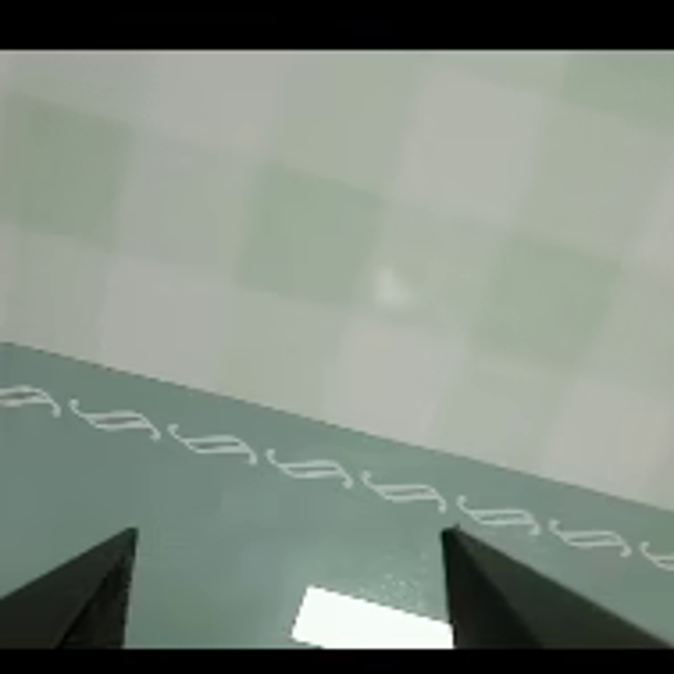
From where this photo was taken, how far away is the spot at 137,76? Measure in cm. about 24.8 centimeters
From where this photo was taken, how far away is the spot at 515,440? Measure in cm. about 29.2 centimeters
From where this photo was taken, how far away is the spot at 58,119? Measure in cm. about 25.0 centimeters
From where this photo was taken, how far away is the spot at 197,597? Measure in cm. about 30.5 centimeters
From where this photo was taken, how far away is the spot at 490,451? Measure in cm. about 29.3 centimeters
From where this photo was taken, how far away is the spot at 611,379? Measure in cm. about 28.8 centimeters
